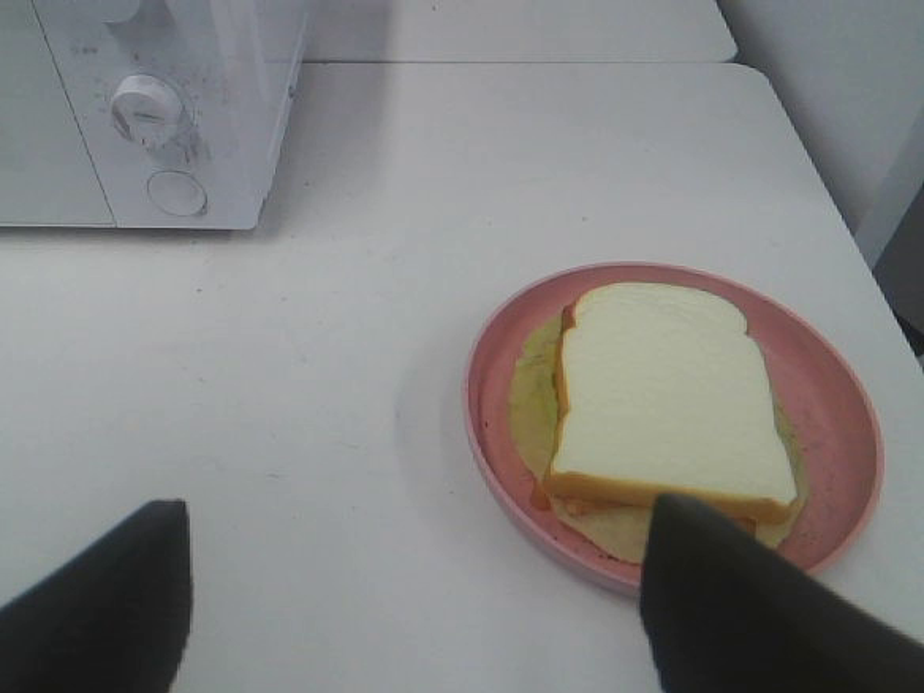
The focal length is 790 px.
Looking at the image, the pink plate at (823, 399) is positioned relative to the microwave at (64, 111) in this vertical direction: down.
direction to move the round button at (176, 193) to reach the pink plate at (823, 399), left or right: right
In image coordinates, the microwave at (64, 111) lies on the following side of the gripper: left.
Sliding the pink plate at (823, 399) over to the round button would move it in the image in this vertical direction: up.
